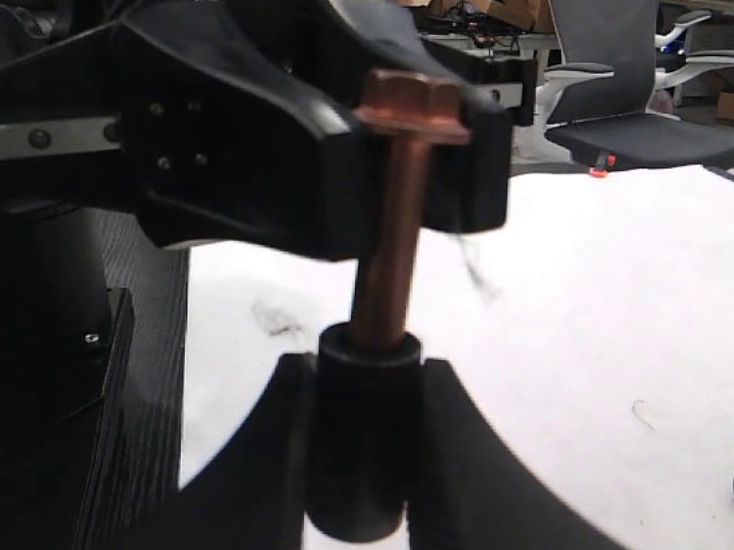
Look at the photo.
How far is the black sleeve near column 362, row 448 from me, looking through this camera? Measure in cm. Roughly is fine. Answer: I'd estimate 11 centimetres.
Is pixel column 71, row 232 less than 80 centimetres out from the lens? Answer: yes
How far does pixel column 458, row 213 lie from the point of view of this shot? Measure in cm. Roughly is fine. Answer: 11 centimetres from the camera.
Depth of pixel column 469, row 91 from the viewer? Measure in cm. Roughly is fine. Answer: Roughly 10 centimetres.
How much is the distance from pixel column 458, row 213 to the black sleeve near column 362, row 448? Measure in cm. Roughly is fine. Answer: My estimate is 4 centimetres.
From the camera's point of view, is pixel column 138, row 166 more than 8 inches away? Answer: no
